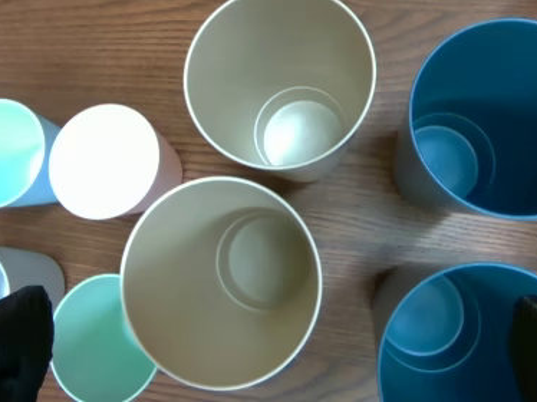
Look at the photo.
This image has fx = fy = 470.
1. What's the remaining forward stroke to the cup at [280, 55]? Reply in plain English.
22.5 centimeters more.
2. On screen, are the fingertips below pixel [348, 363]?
No.
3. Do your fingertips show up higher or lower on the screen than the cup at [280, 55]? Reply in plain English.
In the image, the fingertips appear lower than the cup at [280, 55].
